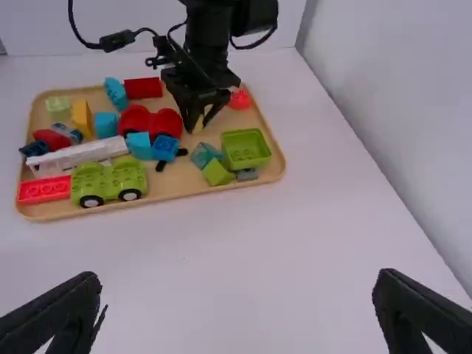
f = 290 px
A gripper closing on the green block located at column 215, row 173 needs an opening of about 1.5 in.
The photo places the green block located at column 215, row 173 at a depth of 16.2 in.
